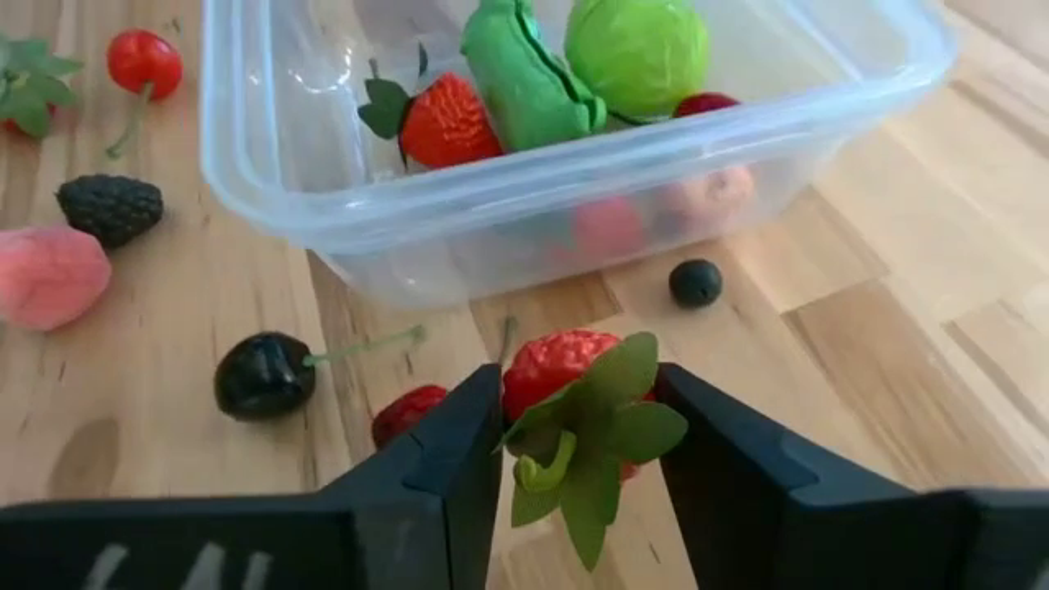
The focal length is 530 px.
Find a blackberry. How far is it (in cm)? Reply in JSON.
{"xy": [108, 208], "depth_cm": 16.5}
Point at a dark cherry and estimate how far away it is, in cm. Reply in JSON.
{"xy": [263, 376], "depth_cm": 13.3}
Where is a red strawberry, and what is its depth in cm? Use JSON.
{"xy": [564, 381], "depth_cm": 9.8}
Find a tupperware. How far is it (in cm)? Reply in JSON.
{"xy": [328, 213], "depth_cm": 9.6}
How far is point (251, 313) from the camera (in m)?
0.164
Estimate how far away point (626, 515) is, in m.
0.132
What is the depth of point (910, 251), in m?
0.176
